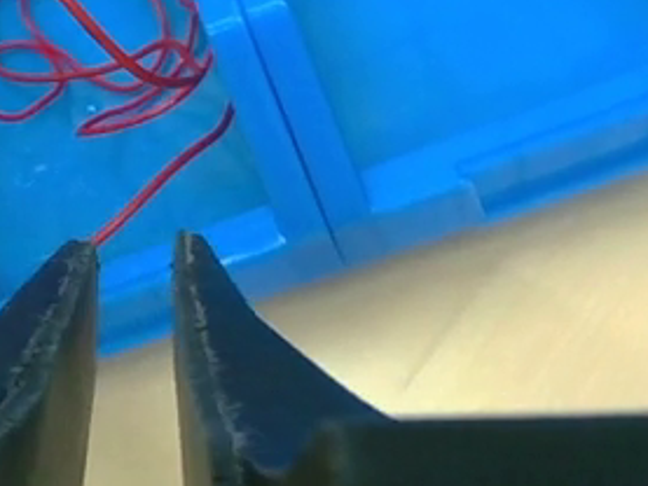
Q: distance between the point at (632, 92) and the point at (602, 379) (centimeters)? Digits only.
8

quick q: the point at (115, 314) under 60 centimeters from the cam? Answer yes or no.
Yes

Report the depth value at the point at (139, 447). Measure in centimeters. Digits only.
31

